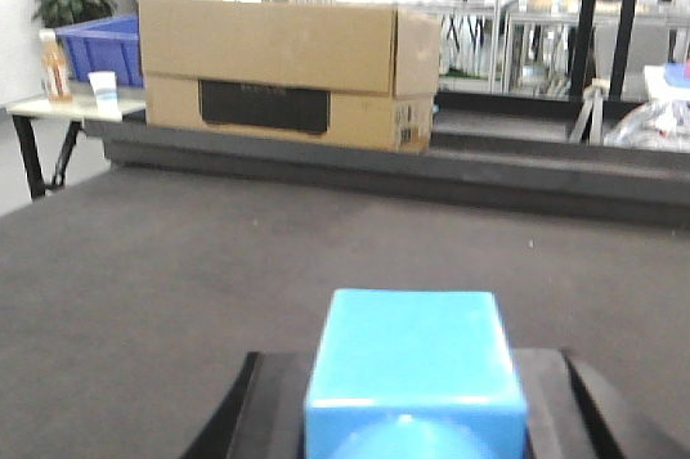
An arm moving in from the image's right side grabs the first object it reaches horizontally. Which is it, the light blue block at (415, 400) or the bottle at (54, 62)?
the light blue block
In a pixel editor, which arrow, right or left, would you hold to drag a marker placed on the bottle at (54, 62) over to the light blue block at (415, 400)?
right
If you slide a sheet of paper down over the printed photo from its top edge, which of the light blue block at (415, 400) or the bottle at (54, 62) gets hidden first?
the bottle
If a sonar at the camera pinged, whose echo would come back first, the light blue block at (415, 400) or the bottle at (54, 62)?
the light blue block
